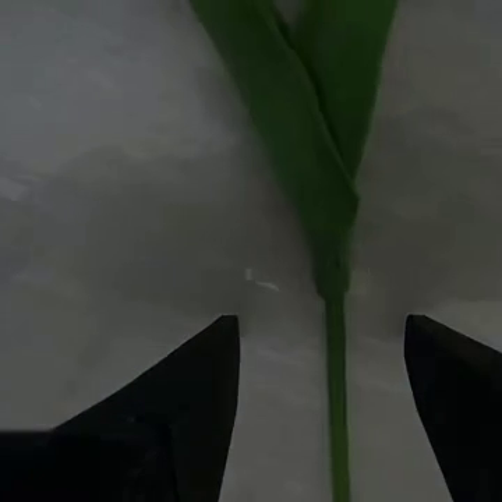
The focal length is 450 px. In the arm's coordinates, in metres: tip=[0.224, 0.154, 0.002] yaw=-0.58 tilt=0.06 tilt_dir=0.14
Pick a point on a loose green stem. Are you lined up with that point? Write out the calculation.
Loose green stem: at (335, 405)
Spot straight below the gripper: (319, 319)
Error right in the image ~ 0.005 m
Error up in the image ~ -0.026 m
Image right, in the arm's axes = (cos(yaw), sin(yaw)) = (cos(-0.58), sin(-0.58)) = (0.836, -0.548)
Image up, in the arm's axes = (-sin(yaw), cos(yaw)) = (0.548, 0.836)
Move = error right * image right + error up * image up = 0.005 * (0.836, -0.548) + (-0.026) * (0.548, 0.836) = (-0.010, -0.024) m
Goal = tip + move = (0.224, 0.154) + (-0.010, -0.024) = (0.214, 0.130) m
Length of the move = sqrt((-0.010)**2 + (-0.024)**2) = 0.026 m
Lined up (within 0.02 m)? 0.026 >= 0.02, so no
